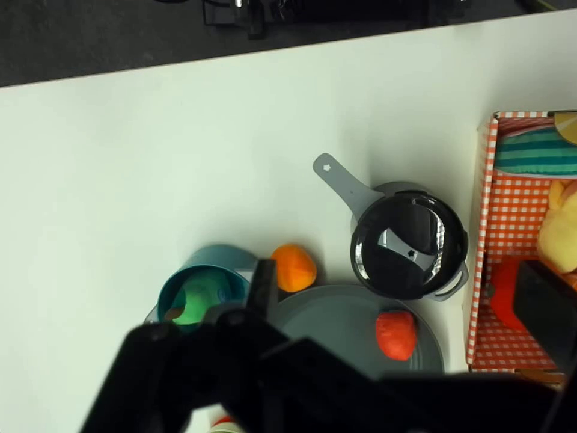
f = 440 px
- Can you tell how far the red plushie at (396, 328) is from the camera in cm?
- ~51.5 cm
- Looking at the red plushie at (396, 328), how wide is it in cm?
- ~4.7 cm
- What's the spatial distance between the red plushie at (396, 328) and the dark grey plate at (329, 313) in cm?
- ~8.7 cm
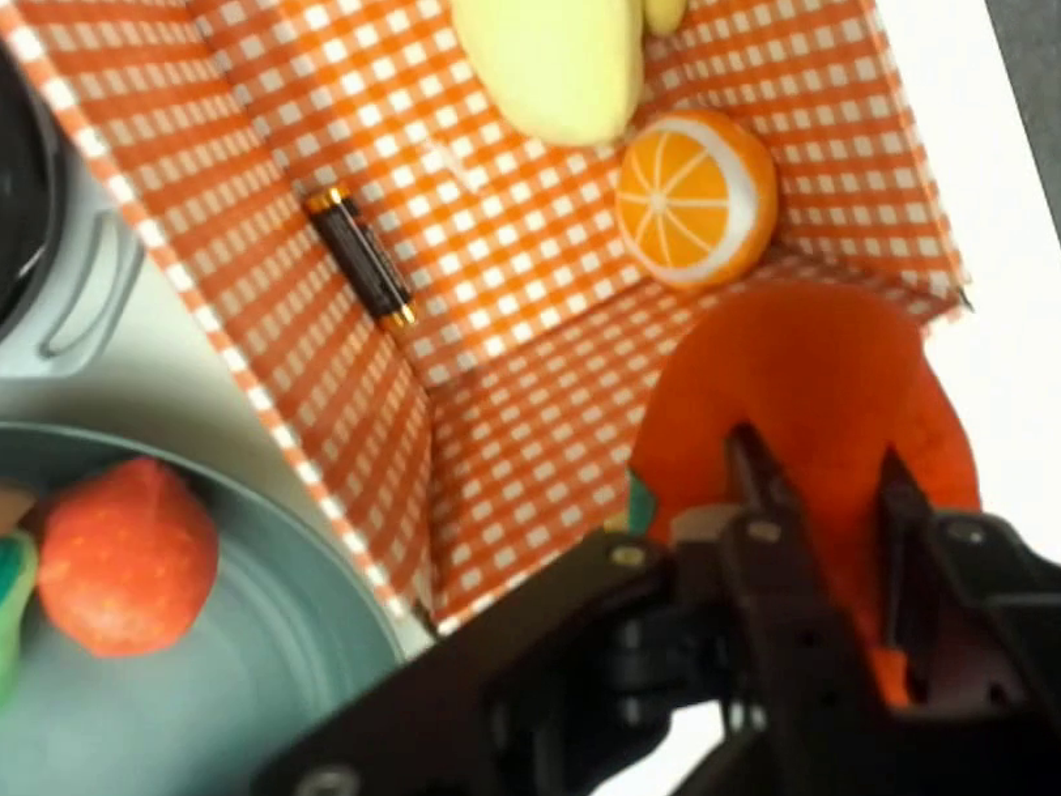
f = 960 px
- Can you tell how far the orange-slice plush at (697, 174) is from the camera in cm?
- ~29.8 cm
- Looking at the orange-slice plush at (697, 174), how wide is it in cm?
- ~5.1 cm
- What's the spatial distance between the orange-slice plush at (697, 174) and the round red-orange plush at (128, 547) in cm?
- ~19.8 cm
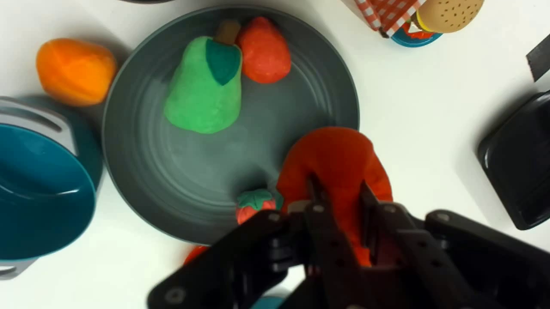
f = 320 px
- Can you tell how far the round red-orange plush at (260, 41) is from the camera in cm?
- ~26.1 cm
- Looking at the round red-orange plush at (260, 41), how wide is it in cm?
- ~4.0 cm
